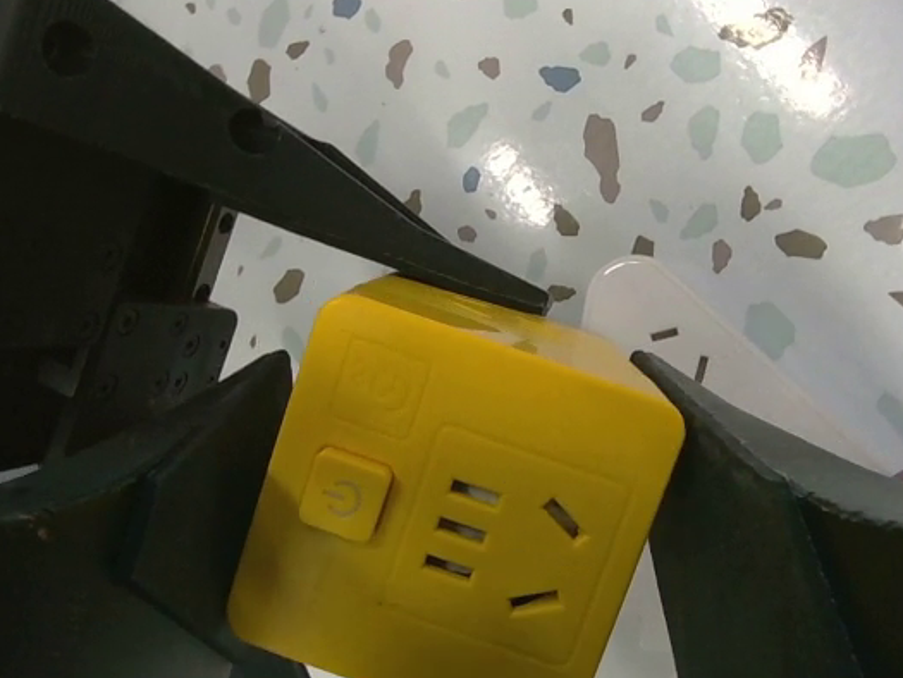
Do you know how far the fingertips are from the yellow socket cube at pixel 468,510? Round it. 0.06 m
